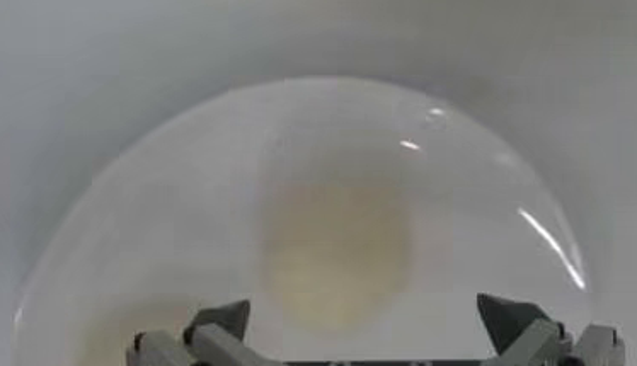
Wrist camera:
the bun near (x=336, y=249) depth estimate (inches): 12.0
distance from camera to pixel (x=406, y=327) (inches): 12.4
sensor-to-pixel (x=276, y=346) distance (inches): 11.9
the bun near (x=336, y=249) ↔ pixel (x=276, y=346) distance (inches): 2.4
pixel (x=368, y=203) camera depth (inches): 11.9
